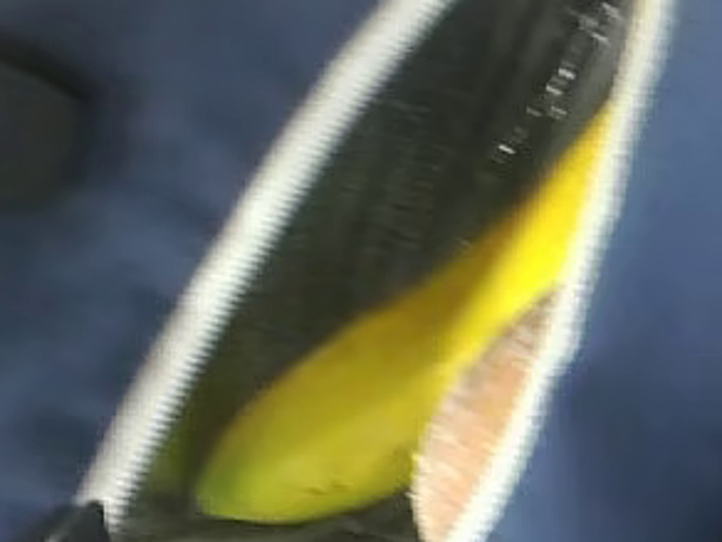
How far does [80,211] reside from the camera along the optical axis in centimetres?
20.5

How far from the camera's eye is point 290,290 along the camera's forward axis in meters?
0.312

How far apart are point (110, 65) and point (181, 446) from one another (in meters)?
0.119

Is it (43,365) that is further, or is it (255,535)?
(255,535)

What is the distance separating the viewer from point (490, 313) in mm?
256

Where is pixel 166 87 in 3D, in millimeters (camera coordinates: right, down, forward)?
(-31, -29, 196)

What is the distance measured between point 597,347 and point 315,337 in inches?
7.73

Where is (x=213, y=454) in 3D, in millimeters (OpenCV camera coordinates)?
(-34, 43, 286)

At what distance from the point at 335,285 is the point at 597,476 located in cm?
19.8

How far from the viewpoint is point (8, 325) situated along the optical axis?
20.2cm

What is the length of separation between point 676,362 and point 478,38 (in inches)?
8.36

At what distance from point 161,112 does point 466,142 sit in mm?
145

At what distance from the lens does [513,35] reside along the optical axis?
32.7 cm

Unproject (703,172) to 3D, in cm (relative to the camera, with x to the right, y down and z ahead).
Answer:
(3.4, -1.0, 12.1)

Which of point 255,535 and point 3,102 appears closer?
point 3,102

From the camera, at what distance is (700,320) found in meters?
0.122

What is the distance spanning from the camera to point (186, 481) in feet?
0.952

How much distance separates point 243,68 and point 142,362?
52 millimetres

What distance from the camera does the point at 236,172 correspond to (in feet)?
0.665

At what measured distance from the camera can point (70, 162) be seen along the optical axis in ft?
0.666
